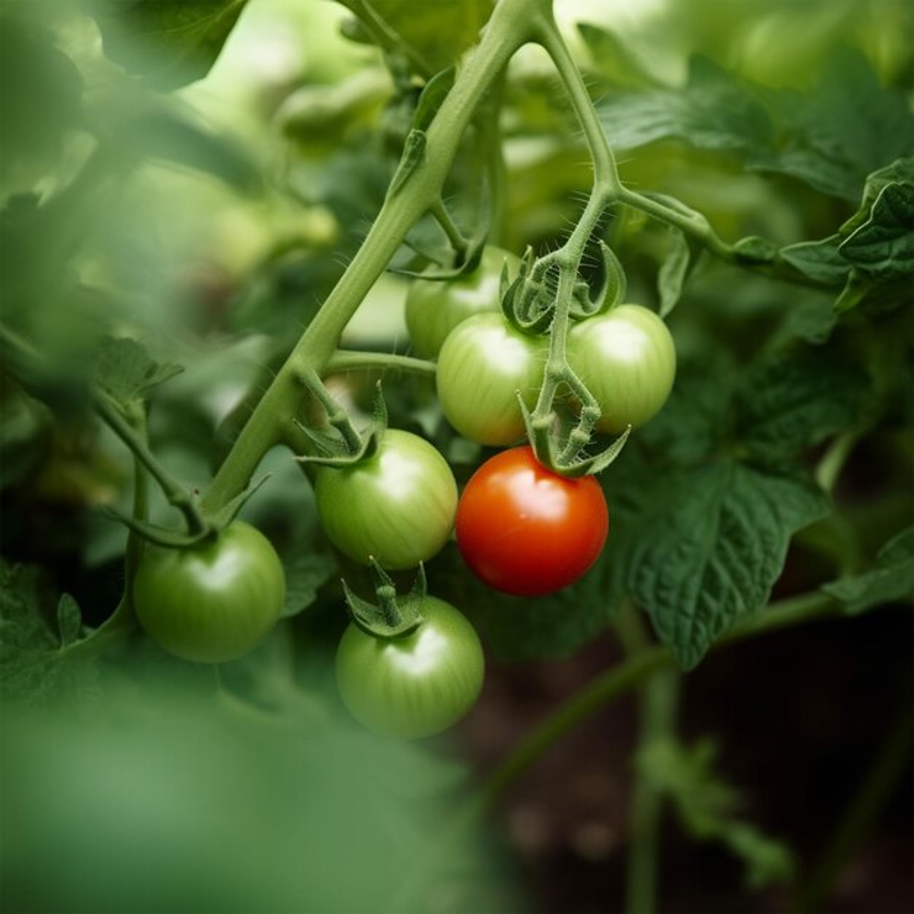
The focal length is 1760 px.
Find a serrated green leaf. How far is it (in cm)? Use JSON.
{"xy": [716, 549], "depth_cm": 42.8}
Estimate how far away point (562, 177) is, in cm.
58.2
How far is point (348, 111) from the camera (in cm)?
57.1
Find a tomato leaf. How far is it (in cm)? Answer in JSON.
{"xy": [776, 123], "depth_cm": 46.0}
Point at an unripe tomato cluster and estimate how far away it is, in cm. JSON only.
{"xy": [428, 507], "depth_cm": 35.9}
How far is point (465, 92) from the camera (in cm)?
38.2
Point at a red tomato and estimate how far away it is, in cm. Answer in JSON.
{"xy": [529, 524], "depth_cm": 35.3}
